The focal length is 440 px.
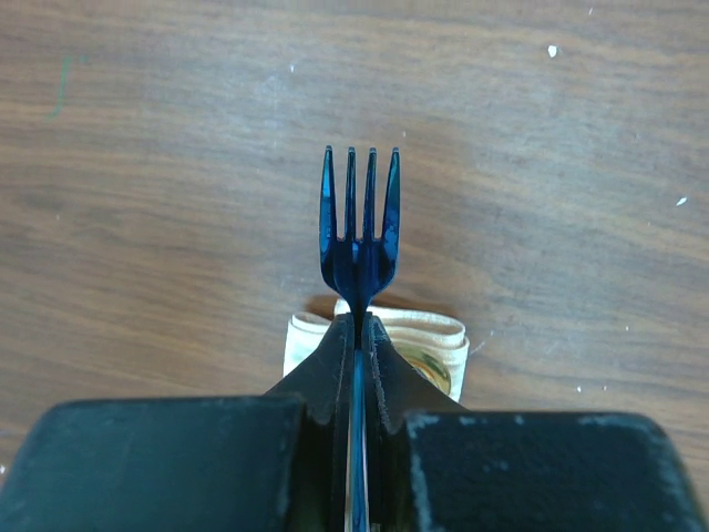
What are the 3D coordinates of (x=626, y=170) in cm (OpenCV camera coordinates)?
(11.3, -4.4, 18.6)

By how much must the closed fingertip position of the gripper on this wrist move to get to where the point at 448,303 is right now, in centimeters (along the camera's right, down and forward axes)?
(4.2, -0.3, 6.2)

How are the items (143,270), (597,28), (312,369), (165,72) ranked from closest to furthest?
(312,369), (597,28), (165,72), (143,270)

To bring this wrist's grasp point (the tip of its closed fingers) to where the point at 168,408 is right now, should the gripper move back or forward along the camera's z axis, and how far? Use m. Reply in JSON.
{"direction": "back", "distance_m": 0.116}

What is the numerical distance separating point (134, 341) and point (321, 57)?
0.18 m

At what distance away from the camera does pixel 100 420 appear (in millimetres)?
33

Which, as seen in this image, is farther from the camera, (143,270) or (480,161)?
(143,270)

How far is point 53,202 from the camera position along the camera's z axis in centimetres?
22.6

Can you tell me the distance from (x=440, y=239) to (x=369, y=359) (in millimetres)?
113

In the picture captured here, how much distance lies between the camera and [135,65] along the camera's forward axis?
203mm

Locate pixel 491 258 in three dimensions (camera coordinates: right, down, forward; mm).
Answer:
(60, -7, 204)

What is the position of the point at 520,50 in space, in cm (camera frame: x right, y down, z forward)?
(6.5, -9.3, 18.0)

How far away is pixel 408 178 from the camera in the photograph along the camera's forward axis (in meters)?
0.20

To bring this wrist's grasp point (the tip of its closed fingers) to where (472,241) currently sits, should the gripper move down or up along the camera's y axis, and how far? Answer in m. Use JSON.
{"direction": "up", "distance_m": 0.033}

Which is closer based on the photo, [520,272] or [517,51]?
[517,51]

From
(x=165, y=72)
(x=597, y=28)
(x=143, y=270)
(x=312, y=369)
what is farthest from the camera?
(x=143, y=270)

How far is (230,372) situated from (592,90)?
221 mm

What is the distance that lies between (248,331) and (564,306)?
0.16m

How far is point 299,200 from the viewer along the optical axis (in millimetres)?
209

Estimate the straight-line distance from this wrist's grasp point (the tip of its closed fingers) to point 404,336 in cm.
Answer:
6.0

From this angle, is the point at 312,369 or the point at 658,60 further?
the point at 658,60

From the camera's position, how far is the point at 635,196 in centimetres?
18.8

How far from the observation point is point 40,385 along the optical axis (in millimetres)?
258

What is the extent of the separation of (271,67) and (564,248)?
0.16 meters

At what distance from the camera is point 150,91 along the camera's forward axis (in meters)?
0.20

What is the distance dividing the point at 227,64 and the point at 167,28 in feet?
0.10

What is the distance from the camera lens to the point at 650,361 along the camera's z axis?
0.21 m
